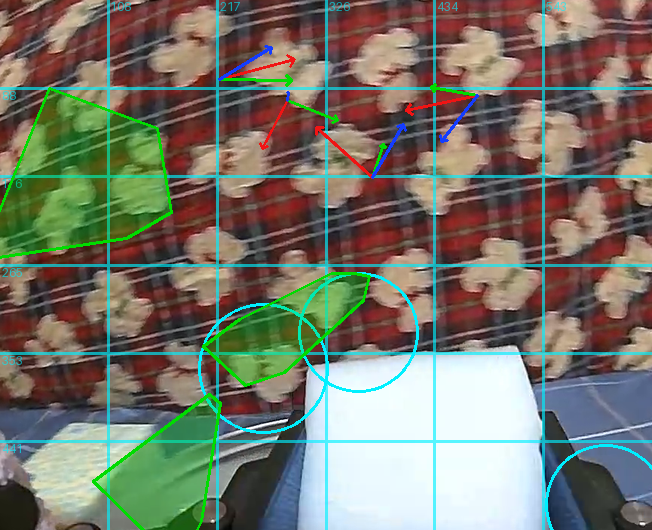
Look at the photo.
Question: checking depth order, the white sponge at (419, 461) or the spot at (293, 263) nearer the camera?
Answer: The white sponge at (419, 461).

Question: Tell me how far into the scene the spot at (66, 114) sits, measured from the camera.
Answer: About 39.9 centimeters.

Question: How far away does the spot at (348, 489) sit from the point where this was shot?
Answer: About 9.6 centimeters.

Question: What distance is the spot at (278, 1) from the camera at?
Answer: About 38.0 centimeters.

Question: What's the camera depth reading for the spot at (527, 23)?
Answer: About 38.6 centimeters.

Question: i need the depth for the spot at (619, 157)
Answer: About 40.3 centimeters.

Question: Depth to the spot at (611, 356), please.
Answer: About 43.0 centimeters.

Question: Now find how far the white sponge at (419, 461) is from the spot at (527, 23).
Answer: About 44.5 centimeters.

